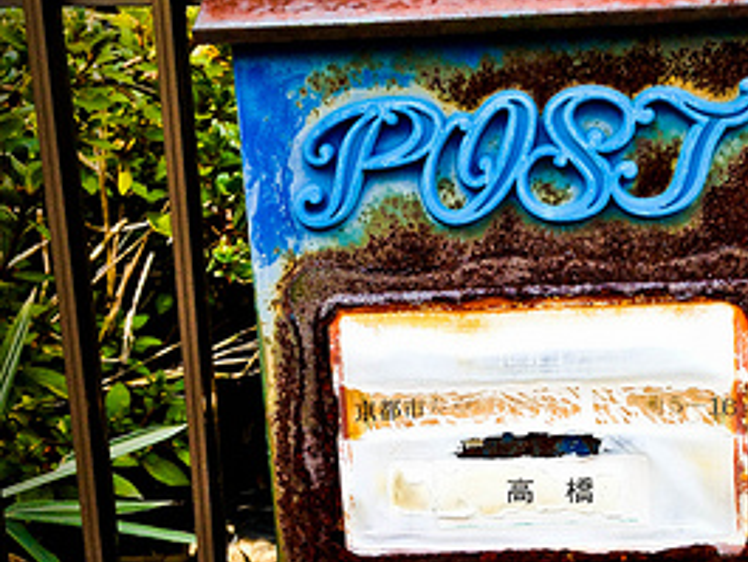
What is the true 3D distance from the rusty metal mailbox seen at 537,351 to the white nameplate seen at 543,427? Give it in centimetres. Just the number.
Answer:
3.0
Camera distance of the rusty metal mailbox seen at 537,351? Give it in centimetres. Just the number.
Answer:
48.6
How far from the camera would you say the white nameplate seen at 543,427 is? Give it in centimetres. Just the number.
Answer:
49.1
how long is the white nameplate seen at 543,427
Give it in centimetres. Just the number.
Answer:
15.6
